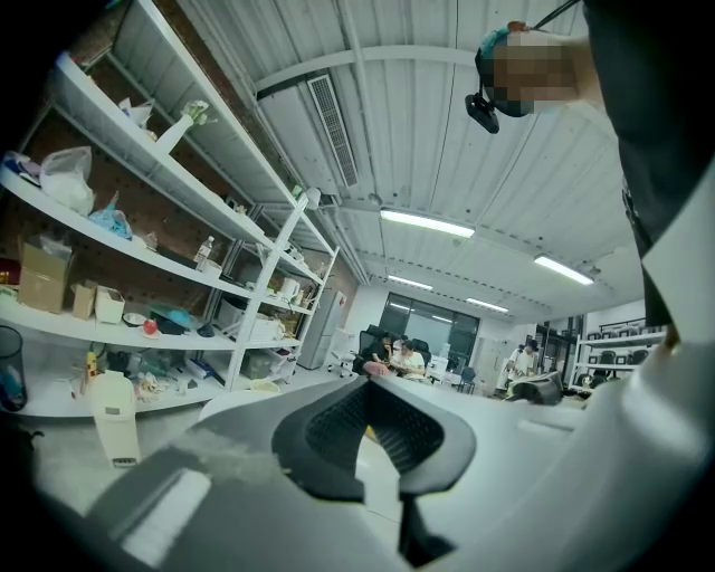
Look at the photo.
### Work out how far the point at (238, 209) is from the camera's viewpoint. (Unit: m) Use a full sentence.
By my estimate, the point at (238, 209) is 0.96 metres from the camera.

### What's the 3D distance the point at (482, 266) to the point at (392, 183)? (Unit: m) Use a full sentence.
Taking depth into account, the point at (482, 266) and the point at (392, 183) are 2.45 metres apart.

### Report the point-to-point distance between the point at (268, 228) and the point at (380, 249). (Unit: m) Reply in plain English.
Straight-line distance, the point at (268, 228) to the point at (380, 249): 2.67 metres.

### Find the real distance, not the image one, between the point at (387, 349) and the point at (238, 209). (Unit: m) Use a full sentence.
The straight-line distance between the point at (387, 349) and the point at (238, 209) is 2.53 metres.

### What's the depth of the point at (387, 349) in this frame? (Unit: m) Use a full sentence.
The point at (387, 349) sits 2.58 metres from the camera.

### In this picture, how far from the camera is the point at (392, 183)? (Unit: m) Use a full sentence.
From where the picture was taken, the point at (392, 183) is about 1.99 metres away.

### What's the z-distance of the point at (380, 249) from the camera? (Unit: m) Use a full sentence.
The distance between the lens and the point at (380, 249) is 3.97 metres.

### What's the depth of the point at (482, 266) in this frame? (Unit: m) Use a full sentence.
The distance between the camera and the point at (482, 266) comes out to 3.01 metres.

